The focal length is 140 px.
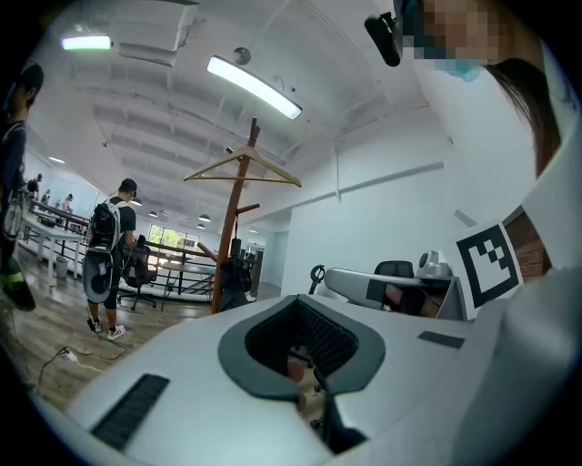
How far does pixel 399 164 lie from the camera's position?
1210 mm

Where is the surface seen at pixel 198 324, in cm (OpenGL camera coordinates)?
(-5.1, -5.2, -5.8)

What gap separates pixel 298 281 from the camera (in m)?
2.02

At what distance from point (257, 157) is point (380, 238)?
138.3 cm

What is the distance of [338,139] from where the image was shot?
6.586 feet

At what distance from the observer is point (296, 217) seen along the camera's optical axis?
2476mm

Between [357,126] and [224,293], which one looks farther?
[357,126]

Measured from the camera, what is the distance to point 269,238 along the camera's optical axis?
4.22m

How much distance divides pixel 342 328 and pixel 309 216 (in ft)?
7.13

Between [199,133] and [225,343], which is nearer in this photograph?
[225,343]

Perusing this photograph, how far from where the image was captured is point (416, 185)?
3.562 ft

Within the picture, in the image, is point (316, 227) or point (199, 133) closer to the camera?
point (316, 227)

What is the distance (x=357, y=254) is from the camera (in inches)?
56.96

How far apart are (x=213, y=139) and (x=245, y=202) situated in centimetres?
241.9

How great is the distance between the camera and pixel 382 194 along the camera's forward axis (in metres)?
1.37

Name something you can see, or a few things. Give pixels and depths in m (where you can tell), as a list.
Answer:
- coat stand (228, 226): 0.439 m
- backpack (107, 245)
- wooden hanger (242, 169)
- umbrella (233, 276): 0.383 m

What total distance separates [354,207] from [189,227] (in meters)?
5.55

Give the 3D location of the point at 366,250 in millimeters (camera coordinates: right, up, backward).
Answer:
(814, -216, -1380)
